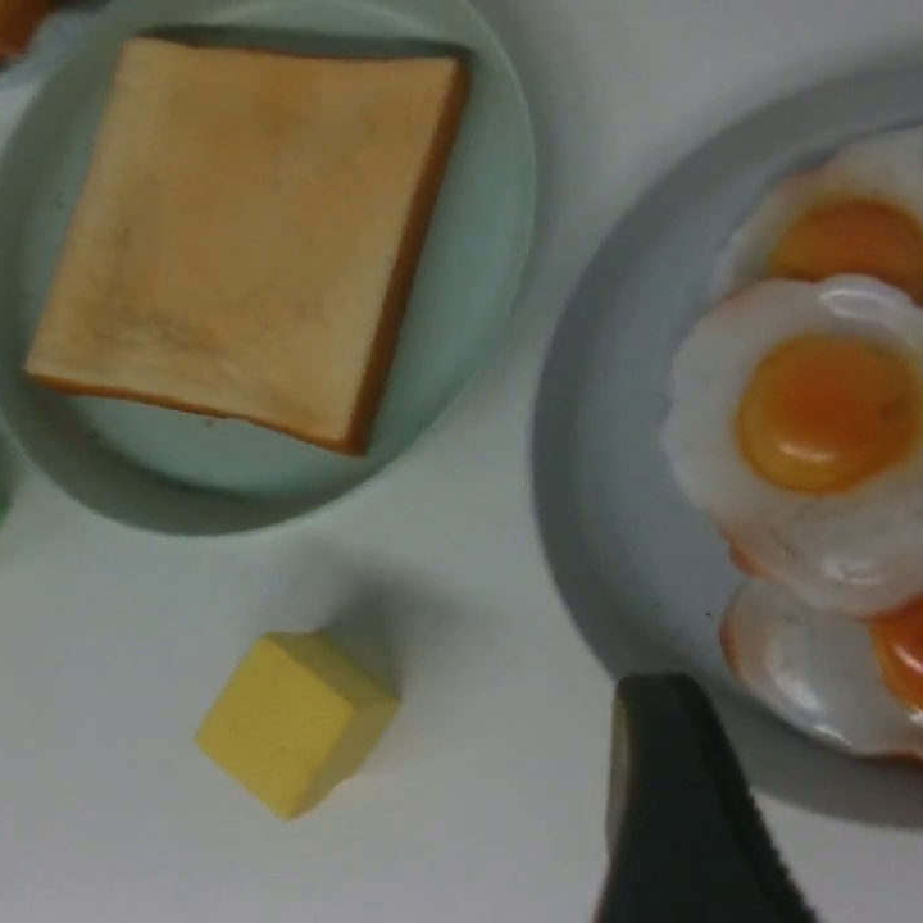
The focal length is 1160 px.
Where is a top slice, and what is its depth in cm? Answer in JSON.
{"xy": [251, 219], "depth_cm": 34.7}
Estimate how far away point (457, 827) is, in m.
0.314
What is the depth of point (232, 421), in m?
0.356
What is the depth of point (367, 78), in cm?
33.9
